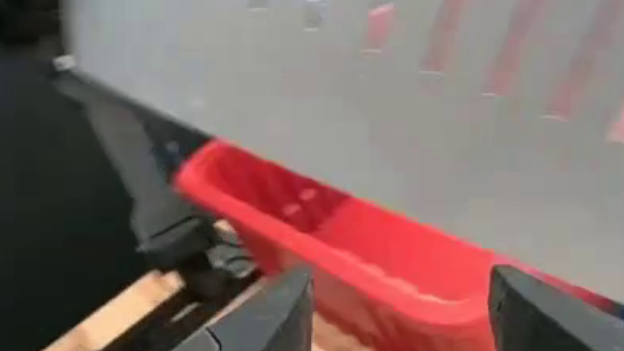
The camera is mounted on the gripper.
[request] How far back from the lens is the spot at (x=479, y=272), in inches?
[reply] 22.9
[request] In terms of distance from the camera, does the spot at (x=185, y=260) exceed the spot at (x=492, y=8)?
[reply] yes
[request] does the spot at (x=149, y=215) sit further than 19 in away from the lens
[reply] yes
[request] Pick the farther one: the spot at (x=234, y=342) or the spot at (x=451, y=283).
[reply] spot at (x=451, y=283)
